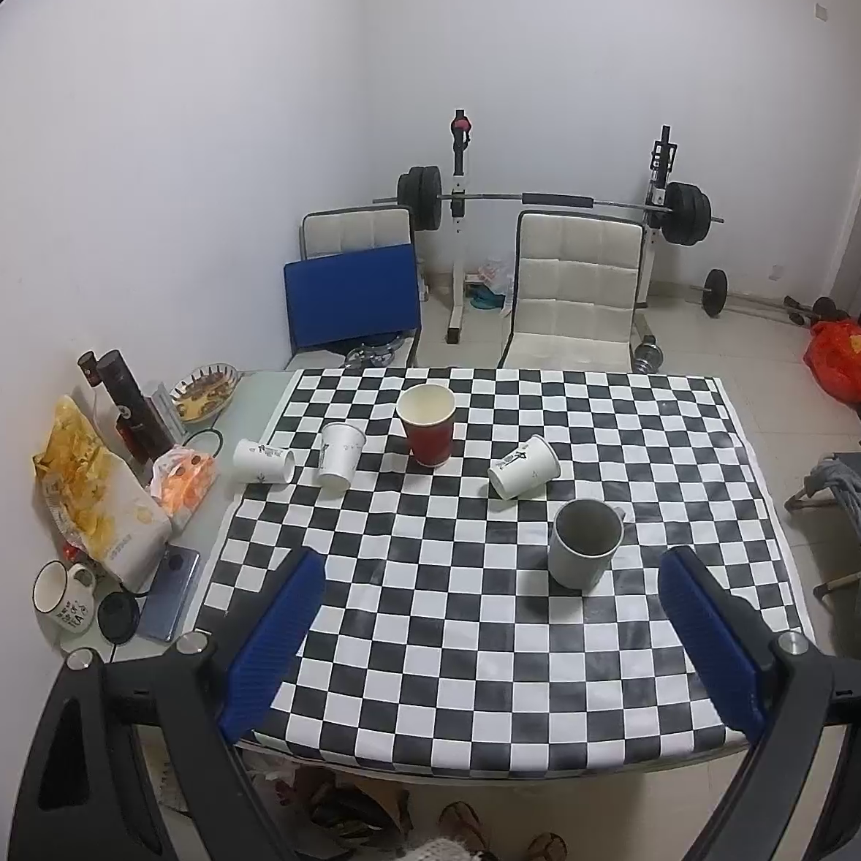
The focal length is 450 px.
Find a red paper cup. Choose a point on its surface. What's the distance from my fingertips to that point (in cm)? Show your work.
Where the fingertips would meet: pixel (487, 540), depth ≈ 13.1 cm
Red paper cup: pixel (426, 410), depth ≈ 63.2 cm
Forward = object depth - fingertip depth = 63.2 - 13.1 = 50.1 cm
Right of the fingertips ≈ -8.7 cm
Down from the fingertips ≈ -5.3 cm
Distance = sqrt(forward^2 + right^2 + down^2) = sqrt(50.1^2 + (-8.7)^2 + (-5.3)^2) = 51.1 cm
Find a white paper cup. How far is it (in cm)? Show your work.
Position in the image: (531, 463)
Edge pixels: (491, 482), (554, 452)
Size in the image = sqrt((554 - 491)^2 + (482 - 452)^2) = 70 px
True size ≈ 9.7 cm
Distance = focal length * true size / size in the image = 450 * 9.7 / 70 = 62.4 cm
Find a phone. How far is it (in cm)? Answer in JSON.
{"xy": [166, 601], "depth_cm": 49.3}
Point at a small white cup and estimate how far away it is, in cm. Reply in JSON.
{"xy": [345, 443], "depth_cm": 65.0}
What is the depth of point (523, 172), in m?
2.107
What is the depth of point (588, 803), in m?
0.813
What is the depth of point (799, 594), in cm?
51.1
